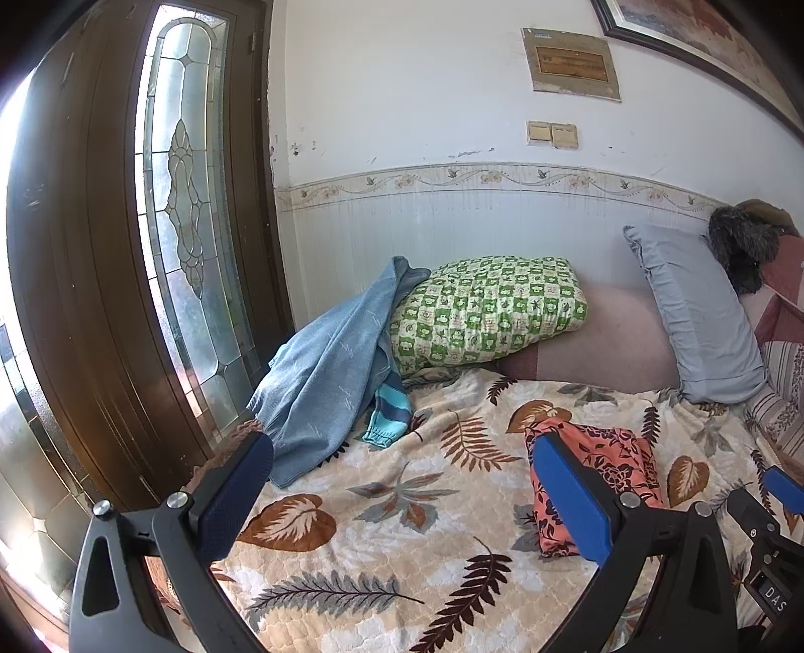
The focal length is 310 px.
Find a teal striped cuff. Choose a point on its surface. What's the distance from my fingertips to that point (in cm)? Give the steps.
Where the fingertips would meet: pixel (400, 426), depth ≈ 13.1 cm
Teal striped cuff: pixel (387, 417), depth ≈ 63.5 cm
Ahead = object depth − fingertip depth = 63.5 − 13.1 = 50.4 cm
Right of the fingertips ≈ -2.8 cm
Down from the fingertips ≈ 11.5 cm
Total distance = √(ahead² + right² + down²) = √(50.4² + (-2.8)² + 11.5²) = 51.8 cm
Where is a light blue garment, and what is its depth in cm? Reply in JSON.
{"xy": [327, 362], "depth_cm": 66.0}
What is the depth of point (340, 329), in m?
0.711
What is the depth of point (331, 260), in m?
1.198
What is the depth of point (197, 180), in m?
0.717
